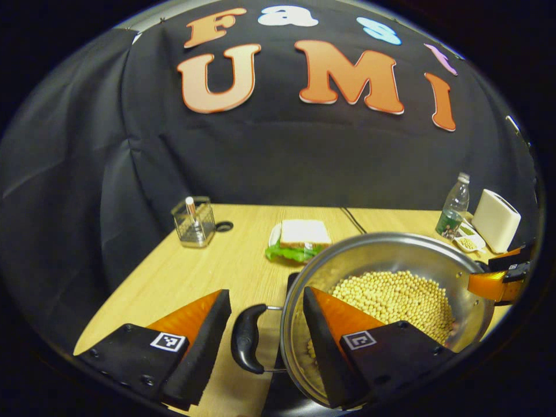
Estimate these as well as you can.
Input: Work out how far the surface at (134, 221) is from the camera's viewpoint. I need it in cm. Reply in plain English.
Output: The camera is 63 centimeters from the surface at (134, 221).
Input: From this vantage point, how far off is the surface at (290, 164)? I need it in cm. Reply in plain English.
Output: 57 centimeters or so.
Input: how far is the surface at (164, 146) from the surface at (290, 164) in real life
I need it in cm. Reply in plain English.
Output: Just about 48 centimeters.
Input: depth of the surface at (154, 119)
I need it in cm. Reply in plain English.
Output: The depth is 50 centimeters.
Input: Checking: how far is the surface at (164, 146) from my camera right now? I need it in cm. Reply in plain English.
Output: Close to 57 centimeters.
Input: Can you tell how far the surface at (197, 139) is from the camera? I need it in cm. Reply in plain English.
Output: Maybe 55 centimeters.
